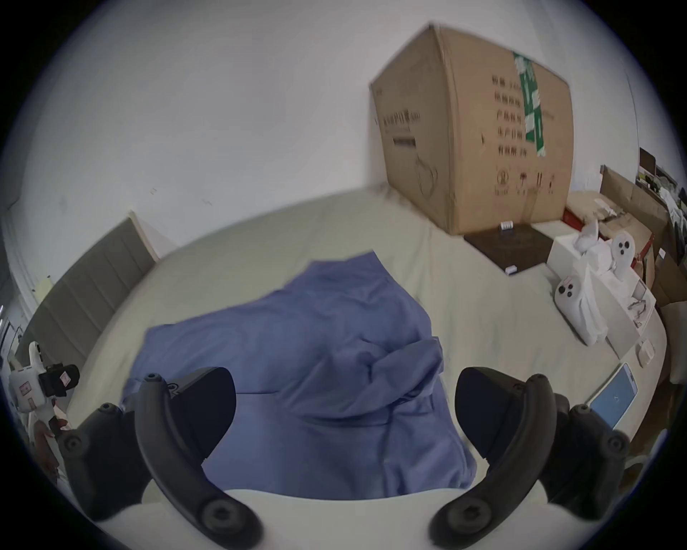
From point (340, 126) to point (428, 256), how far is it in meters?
0.748

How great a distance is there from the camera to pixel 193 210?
0.884 m

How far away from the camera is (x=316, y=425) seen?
18.7cm

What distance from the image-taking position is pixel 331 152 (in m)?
0.826

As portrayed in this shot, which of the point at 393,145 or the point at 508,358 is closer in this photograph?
the point at 508,358

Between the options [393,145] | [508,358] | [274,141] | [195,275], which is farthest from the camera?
[274,141]

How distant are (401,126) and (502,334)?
0.655 m

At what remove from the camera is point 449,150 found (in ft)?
1.140

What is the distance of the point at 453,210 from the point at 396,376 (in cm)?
40.1

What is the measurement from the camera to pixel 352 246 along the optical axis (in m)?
0.486

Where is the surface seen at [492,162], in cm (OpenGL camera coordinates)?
(33.9, 25.7, -33.3)

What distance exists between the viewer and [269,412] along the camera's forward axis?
210 millimetres

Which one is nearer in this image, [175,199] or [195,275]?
[195,275]

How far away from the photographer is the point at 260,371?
0.263 m

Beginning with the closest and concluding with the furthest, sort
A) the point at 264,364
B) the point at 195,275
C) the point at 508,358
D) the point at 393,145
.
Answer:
the point at 508,358 < the point at 264,364 < the point at 195,275 < the point at 393,145

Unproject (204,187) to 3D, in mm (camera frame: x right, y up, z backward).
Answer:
(-719, 456, -826)

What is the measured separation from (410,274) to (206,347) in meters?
0.414

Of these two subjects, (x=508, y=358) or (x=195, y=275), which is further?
(x=195, y=275)

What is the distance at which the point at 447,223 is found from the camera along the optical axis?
0.459m

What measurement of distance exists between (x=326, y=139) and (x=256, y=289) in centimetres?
75.0

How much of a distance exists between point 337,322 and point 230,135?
975mm

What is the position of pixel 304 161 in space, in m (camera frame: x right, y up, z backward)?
(-0.180, 0.528, -0.840)

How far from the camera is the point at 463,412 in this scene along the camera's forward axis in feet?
0.216
